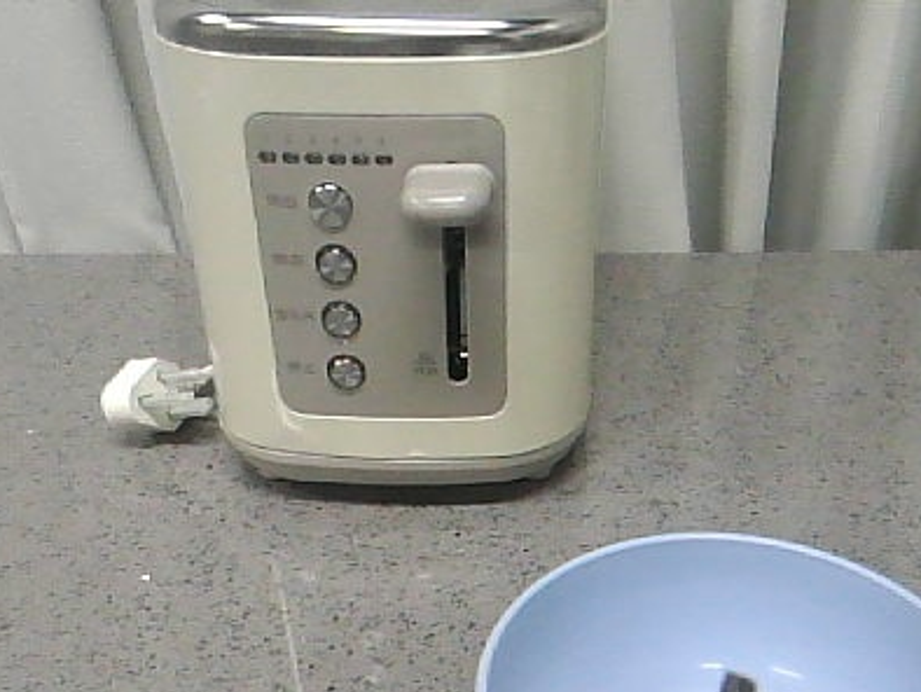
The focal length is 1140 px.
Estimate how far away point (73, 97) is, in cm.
60.9
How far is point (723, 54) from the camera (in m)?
0.61
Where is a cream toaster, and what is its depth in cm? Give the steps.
Pixel: (389, 162)
Edge pixels: (192, 241), (594, 241)
Span in pixels = 594 - 192 = 402 px
Physical span ≈ 14.0 cm
Distance = focal length · physical span / span in pixels = 1140 · 14.0 / 402 = 39.7 cm
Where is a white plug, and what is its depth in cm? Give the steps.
Pixel: (150, 396)
Edge pixels: (157, 358), (157, 428)
Span in pixels = 428 - 358 = 70 px
Physical span ≈ 3.0 cm
Distance = focal length · physical span / span in pixels = 1140 · 3.0 / 70 = 48.9 cm
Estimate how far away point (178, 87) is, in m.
0.37
